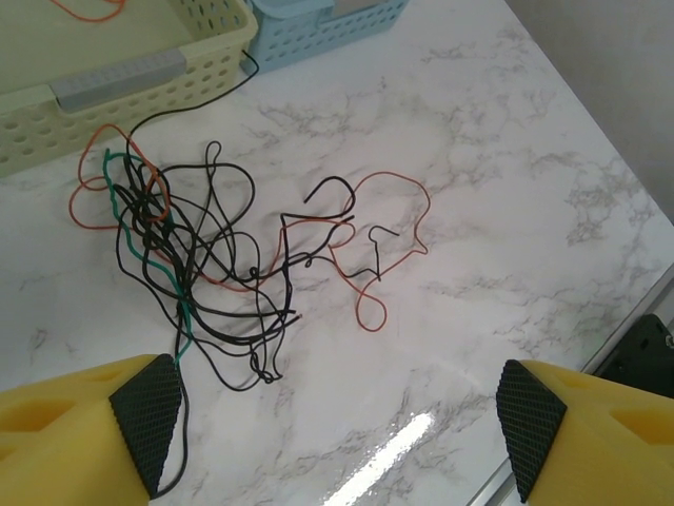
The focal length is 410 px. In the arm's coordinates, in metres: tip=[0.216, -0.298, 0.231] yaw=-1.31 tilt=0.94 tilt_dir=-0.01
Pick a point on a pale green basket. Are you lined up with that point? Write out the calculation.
Pale green basket: pixel (47, 46)
Spot straight below the gripper: (233, 401)
Error right in the image ≈ -0.172 m
Error up in the image ≈ 0.256 m
Image right, in the arm's axes = (cos(yaw), sin(yaw)) = (cos(-1.31), sin(-1.31)) = (0.258, -0.966)
Image up, in the arm's axes = (-sin(yaw), cos(yaw)) = (0.966, 0.258)
Move = error right × image right + error up × image up = -0.172 × (0.258, -0.966) + 0.256 × (0.966, 0.258) = (0.203, 0.232) m
Target = tip + move = (0.216, -0.298) + (0.203, 0.232) = (0.419, -0.066) m
Length of the move = √(0.203² + 0.232²) = 0.308 m
Lined up (within 0.02 m)? 0.308 ≥ 0.02, so no
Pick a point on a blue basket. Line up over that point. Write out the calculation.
Blue basket: pixel (298, 31)
Spot straight below the gripper: (233, 401)
Error right in the image ≈ 0.017 m
Error up in the image ≈ 0.303 m
Image right, in the arm's axes = (cos(yaw), sin(yaw)) = (cos(-1.31), sin(-1.31)) = (0.258, -0.966)
Image up, in the arm's axes = (-sin(yaw), cos(yaw)) = (0.966, 0.258)
Move = error right × image right + error up × image up = 0.017 × (0.258, -0.966) + 0.303 × (0.966, 0.258) = (0.297, 0.062) m
Target = tip + move = (0.216, -0.298) + (0.297, 0.062) = (0.513, -0.236) m
Length of the move = √(0.297² + 0.062²) = 0.303 m
Lined up to begin with (within 0.02 m)? 0.303 ≥ 0.02, so no
